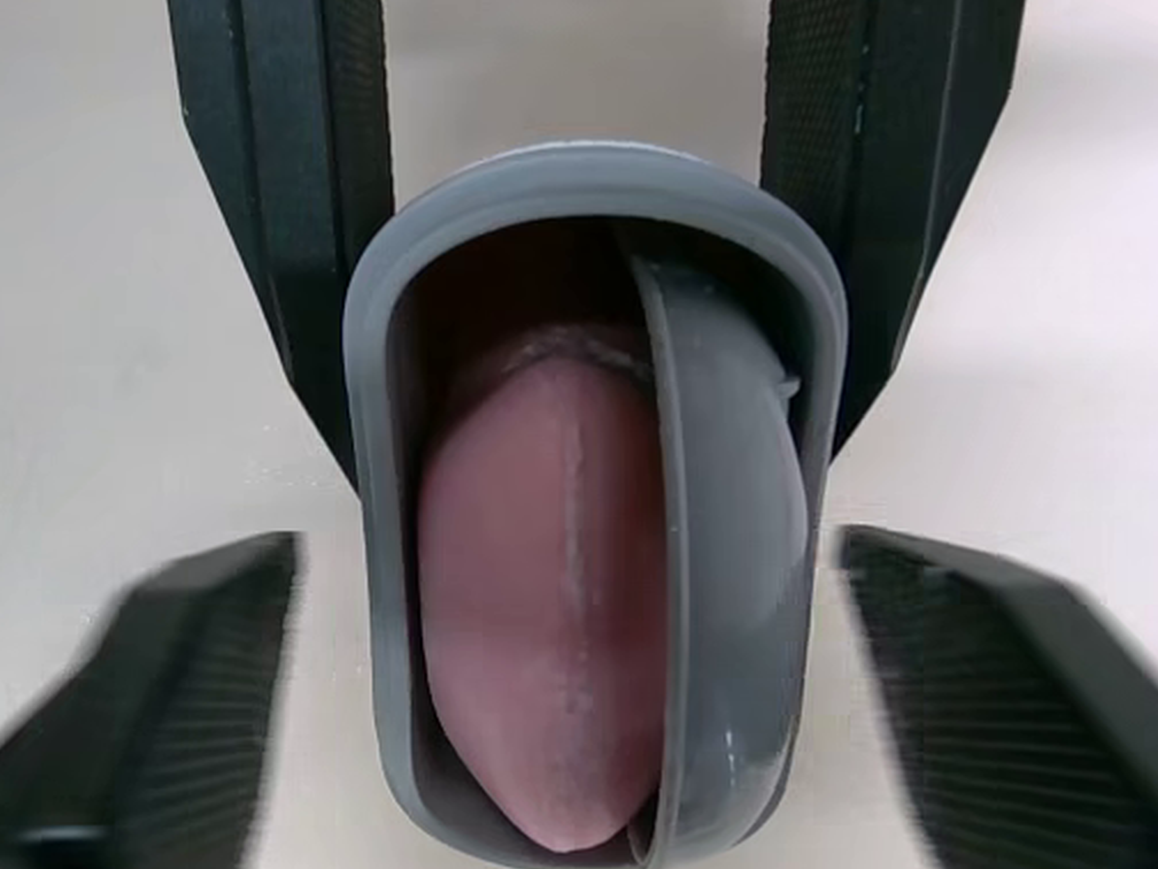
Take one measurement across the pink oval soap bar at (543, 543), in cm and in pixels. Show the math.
Actual size ≈ 4.2 cm
Edge pixels: (543, 357), (543, 847)
Apparent size = 847 - 357 = 490 px
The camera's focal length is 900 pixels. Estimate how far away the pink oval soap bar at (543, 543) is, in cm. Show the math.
Depth = focal length * actual size / apparent size = 900 * 4.2 / 490 = 7.7 cm
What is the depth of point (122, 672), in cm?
6.6
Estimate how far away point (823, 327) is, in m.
0.078
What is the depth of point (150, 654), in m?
0.068
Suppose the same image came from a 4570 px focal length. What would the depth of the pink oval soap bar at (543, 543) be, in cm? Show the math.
Depth = focal length * actual size / apparent size = 4570 * 4.2 / 490 = 39.2 cm
